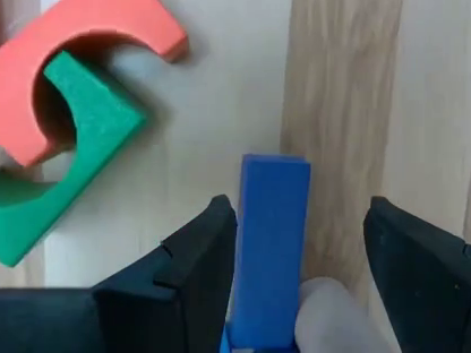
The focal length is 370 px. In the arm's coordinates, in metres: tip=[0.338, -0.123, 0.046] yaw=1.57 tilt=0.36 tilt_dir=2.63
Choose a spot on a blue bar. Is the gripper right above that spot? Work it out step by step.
Blue bar: pixel (271, 242)
Spot straight below the gripper: (280, 202)
Gap right in the image ≈ -0.003 m
Gap up in the image ≈ -0.016 m
Image right, in the arm's axes = (cos(yaw), sin(yaw)) = (cos(1.57), sin(1.57)) = (0.001, 1.000)
Image up, in the arm's axes = (-sin(yaw), cos(yaw)) = (-1.000, 0.001)
Move = gap right * image right + gap up * image up = -0.003 * (0.001, 1.000) + (-0.016) * (-1.000, 0.001) = (0.016, -0.003) m
Target = tip + move = (0.338, -0.123) + (0.016, -0.003) = (0.354, -0.126) m
Length of the move = sqrt(0.016^2 + (-0.003)^2) = 0.016 m
Lined up (within 0.02 m)? 0.016 < 0.02, so yes
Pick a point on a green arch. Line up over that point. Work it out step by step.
Green arch: pixel (101, 129)
Spot straight below the gripper: (280, 202)
Gap right in the image ≈ -0.057 m
Gap up in the image ≈ 0.026 m
Image right, in the arm's axes = (cos(yaw), sin(yaw)) = (cos(1.57), sin(1.57)) = (0.001, 1.000)
Image up, in the arm's axes = (-sin(yaw), cos(yaw)) = (-1.000, 0.001)
Move = gap right * image right + gap up * image up = -0.057 * (0.001, 1.000) + 0.026 * (-1.000, 0.001) = (-0.026, -0.057) m
Target = tip + move = (0.338, -0.123) + (-0.026, -0.057) = (0.312, -0.180) m
Length of the move = sqrt((-0.026)^2 + (-0.057)^2) = 0.063 m
Lined up before moving (within 0.02 m)? 0.063 >= 0.02, so no
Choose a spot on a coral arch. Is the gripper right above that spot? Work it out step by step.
Coral arch: pixel (69, 22)
Spot straight below the gripper: (280, 202)
Gap right in the image ≈ -0.064 m
Gap up in the image ≈ 0.055 m
Image right, in the arm's axes = (cos(yaw), sin(yaw)) = (cos(1.57), sin(1.57)) = (0.001, 1.000)
Image up, in the arm's axes = (-sin(yaw), cos(yaw)) = (-1.000, 0.001)
Move = gap right * image right + gap up * image up = -0.064 * (0.001, 1.000) + 0.055 * (-1.000, 0.001) = (-0.055, -0.064) m
Target = tip + move = (0.338, -0.123) + (-0.055, -0.064) = (0.283, -0.187) m
Length of the move = sqrt((-0.055)^2 + (-0.064)^2) = 0.084 m
Lined up (within 0.02 m)? 0.084 >= 0.02, so no
